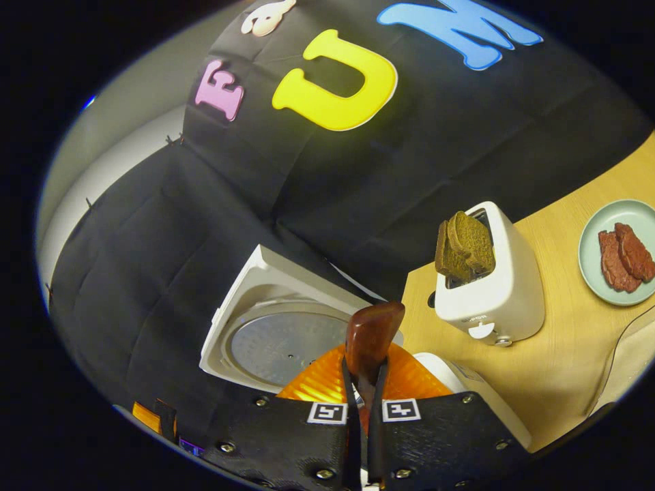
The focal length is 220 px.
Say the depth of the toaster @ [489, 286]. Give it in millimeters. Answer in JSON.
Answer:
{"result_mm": 204}
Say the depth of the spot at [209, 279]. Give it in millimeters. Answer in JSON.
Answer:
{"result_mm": 878}
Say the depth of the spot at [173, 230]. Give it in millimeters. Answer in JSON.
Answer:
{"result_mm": 815}
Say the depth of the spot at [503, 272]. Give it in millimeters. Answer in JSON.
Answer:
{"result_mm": 194}
